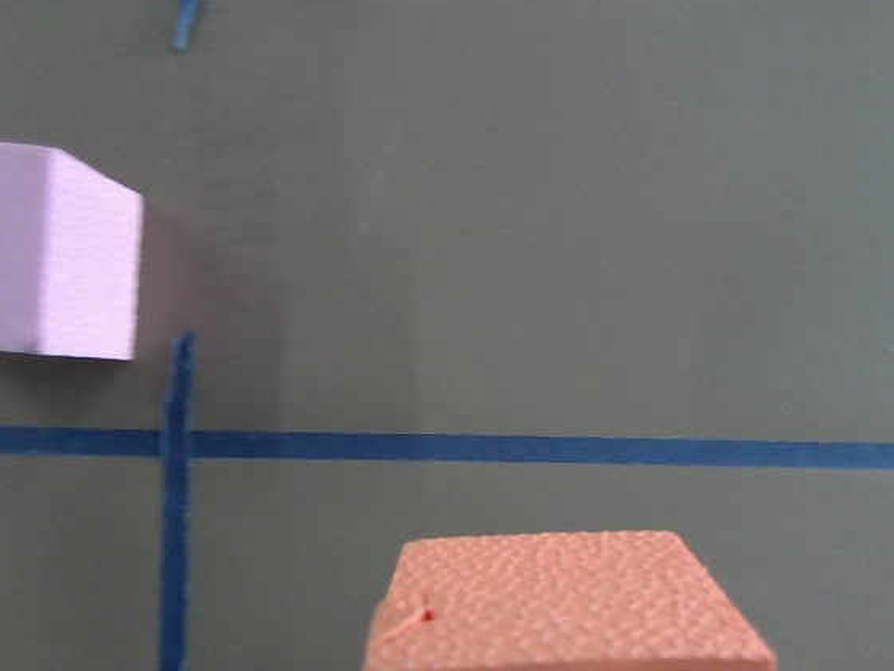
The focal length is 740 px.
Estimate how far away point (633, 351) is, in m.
0.283
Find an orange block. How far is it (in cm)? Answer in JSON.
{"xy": [563, 622], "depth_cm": 10.4}
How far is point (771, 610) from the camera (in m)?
0.280
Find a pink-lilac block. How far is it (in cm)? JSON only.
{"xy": [58, 253], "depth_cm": 21.7}
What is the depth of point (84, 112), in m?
0.273
